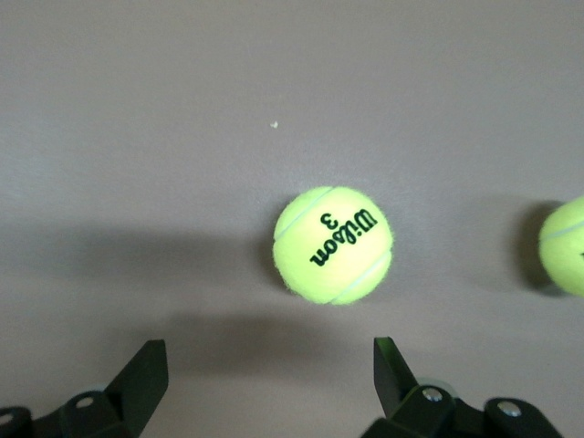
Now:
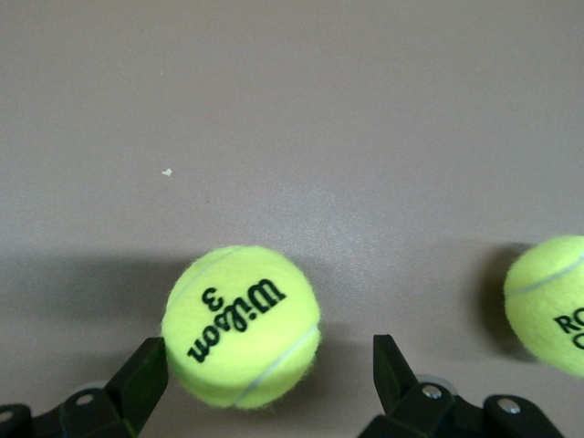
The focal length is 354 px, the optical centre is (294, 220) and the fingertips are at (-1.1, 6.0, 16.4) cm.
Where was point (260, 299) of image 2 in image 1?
[363, 222]
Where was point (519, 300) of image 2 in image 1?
[554, 240]
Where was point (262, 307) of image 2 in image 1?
[364, 228]
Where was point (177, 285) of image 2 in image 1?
[285, 215]
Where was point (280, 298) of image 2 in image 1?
[374, 223]
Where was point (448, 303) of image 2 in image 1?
[491, 244]
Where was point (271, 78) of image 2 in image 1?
[359, 49]
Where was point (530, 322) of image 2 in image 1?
[561, 258]
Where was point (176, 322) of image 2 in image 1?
[299, 238]
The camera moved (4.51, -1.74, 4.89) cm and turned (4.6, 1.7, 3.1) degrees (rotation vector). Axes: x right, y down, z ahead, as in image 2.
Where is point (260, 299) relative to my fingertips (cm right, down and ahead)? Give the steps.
Match in image 1: (363, 222)
Lens distortion: small
Corrected for the turn = (363, 222) rotated by (-4.6, -1.7, -3.1) degrees = (353, 247)
Parallax in x = 353 − 260 = 93 px
Pixels from centre = 353 − 294 = 59 px
Depth = (focal length × move right − pixels from centre × move ahead) ÷ parallax = (354 × 4.51 − 59 × 4.89) ÷ 93 = (1596.54 − 288.51) ÷ 93 = 1308.03 ÷ 93 = 14.1 cm
Right of the camera = (x − centre x) × depth ÷ focal length = (260 − 294) × 14.1 ÷ 354 = -1.4 cm
Down from the camera = (y − centre y) × depth ÷ focal length = (299 − 220) × 14.1 ÷ 354 = 3.1 cm
From the fingertips = (right, down, depth) − fingertips = (-1.4, 3.1, 14.1) − (-1.1, 6.0, 16.4) = (-0.3, -2.9, -2.3) cm
Would the fingertips close on that exact spot? no
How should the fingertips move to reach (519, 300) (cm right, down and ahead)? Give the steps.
Match in image 1: (554, 240)
Lens distortion: small
Corrected for the turn = (554, 240) rotated by (-4.6, -1.7, -3.1) degrees = (541, 254)
Parallax in y = 254 − 300 = -46 px
Pixels from centre = 254 − 220 = 34 px
Depth = (focal length × move down − pixels from centre × move ahead) ÷ parallax = (354 × (-1.74) − 34 × 4.89) ÷ (-46) = (-615.96 − 166.26) ÷ (-46) = -782.22 ÷ (-46) = 17.0 cm
Right of the camera ≈ 11.0 cm
Down from the camera ≈ 3.9 cm
From the fingertips = (right, down, depth) − fingertips = (11.0, 3.9, 17.0) − (-1.1, 6.0, 16.4) = (12.1, -2.1, 0.6) cm
Would the fingertips close on that exact spot? no
